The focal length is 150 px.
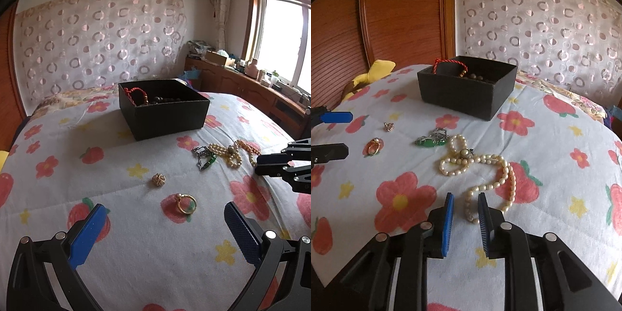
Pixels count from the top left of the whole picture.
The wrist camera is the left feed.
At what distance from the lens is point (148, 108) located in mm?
189

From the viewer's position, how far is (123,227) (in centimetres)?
12.8

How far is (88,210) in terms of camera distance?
0.14 meters

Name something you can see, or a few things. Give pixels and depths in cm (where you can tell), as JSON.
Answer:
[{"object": "small brooch", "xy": [158, 179], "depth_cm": 16.6}, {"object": "gold ring", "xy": [186, 203]}]

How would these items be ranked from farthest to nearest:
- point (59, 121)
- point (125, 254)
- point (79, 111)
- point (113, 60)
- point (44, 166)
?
point (113, 60) → point (79, 111) → point (59, 121) → point (44, 166) → point (125, 254)

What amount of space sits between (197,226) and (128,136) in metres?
0.17

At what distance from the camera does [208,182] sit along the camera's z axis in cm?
17.2

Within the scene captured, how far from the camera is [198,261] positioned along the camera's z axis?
0.10 meters

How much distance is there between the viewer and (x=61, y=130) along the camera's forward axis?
0.24 meters

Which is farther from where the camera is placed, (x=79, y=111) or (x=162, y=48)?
(x=162, y=48)

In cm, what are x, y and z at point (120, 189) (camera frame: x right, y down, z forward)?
(-4.0, 3.8, 16.0)

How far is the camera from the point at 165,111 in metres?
0.20

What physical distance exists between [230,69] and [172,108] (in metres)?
1.73

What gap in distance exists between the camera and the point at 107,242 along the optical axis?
0.12 metres

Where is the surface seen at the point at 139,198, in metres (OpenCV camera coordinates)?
(-0.017, 0.046, 0.153)

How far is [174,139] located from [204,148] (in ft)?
0.16

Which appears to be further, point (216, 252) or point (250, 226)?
point (216, 252)
